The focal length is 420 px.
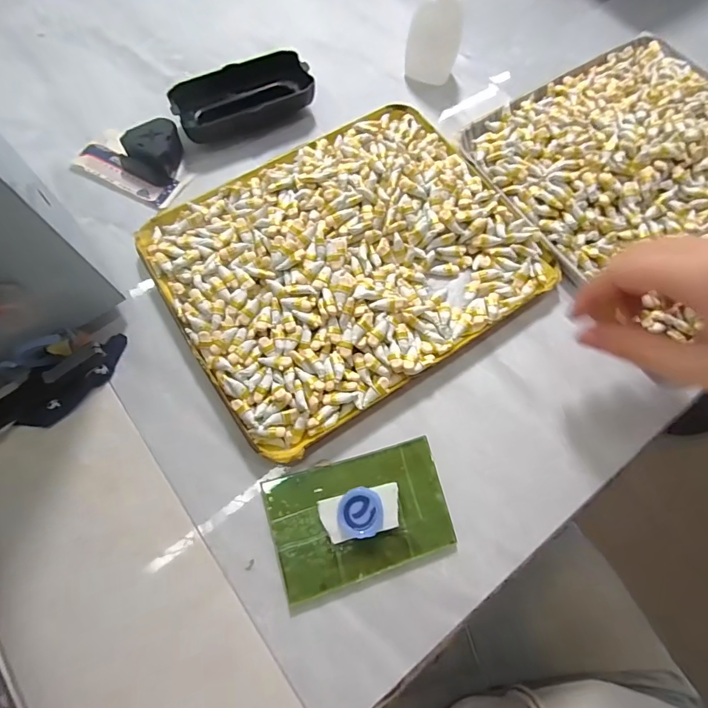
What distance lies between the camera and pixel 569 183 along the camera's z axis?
313 millimetres

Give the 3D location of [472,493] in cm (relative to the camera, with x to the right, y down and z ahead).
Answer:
(7.2, 8.5, 25.9)

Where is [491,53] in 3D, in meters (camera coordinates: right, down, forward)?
(0.128, -0.280, 0.395)

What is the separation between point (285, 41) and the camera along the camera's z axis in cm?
38.9

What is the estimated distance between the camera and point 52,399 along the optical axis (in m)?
0.27

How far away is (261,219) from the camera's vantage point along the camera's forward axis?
11.79 inches

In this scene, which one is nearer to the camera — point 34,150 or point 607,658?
point 34,150

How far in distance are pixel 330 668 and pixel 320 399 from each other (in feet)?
0.47

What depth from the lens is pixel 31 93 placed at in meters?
0.36

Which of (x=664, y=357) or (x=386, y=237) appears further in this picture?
(x=386, y=237)

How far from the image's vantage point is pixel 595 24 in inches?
16.10

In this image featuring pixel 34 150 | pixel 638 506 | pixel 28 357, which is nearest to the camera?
pixel 28 357

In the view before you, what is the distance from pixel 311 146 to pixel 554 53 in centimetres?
26.1

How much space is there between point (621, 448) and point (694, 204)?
0.19m

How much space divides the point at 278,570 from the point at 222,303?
0.17 meters

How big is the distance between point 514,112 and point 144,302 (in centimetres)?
32.6

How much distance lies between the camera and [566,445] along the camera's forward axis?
268 millimetres

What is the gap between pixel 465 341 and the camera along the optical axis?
28.4 centimetres

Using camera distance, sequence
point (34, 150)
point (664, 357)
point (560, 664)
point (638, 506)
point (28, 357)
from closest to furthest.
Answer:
point (664, 357) < point (28, 357) < point (34, 150) < point (560, 664) < point (638, 506)

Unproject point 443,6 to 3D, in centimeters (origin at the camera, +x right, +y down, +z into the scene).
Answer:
(6.8, -26.6, 32.4)

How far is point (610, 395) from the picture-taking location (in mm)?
279

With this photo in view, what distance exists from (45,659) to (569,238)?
1.323 ft

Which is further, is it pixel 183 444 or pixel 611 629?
pixel 611 629
